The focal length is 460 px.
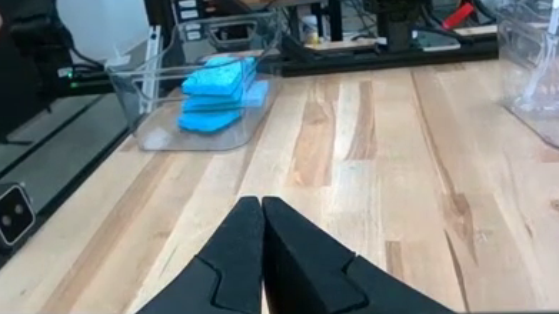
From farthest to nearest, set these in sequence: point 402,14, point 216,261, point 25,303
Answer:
point 402,14 → point 25,303 → point 216,261

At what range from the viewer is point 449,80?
620 mm

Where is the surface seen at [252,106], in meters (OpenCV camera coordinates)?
(-0.032, -0.058, 0.535)

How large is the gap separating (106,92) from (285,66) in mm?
334

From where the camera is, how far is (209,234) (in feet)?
1.261

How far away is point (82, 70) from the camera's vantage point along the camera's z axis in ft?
2.764

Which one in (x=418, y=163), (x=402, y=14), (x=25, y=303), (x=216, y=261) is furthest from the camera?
(x=402, y=14)

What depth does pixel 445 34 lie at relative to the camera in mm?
720

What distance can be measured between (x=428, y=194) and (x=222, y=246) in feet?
1.145

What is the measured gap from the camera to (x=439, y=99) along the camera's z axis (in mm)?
573

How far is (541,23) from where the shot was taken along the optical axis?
0.455 meters

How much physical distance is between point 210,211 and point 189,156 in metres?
0.122

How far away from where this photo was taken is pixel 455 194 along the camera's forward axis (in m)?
0.398

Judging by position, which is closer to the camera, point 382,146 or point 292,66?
point 382,146

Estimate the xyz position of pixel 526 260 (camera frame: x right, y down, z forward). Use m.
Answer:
(0.160, 0.067, 0.323)

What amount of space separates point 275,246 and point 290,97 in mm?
559

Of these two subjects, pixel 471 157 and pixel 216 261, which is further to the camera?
pixel 471 157

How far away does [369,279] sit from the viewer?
0.231 ft

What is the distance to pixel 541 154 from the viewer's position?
1.436ft

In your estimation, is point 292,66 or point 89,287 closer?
point 89,287

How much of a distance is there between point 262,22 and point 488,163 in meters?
0.402

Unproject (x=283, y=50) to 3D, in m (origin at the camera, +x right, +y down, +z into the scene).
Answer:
(0.005, -0.165, 0.725)

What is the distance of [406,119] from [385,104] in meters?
0.047
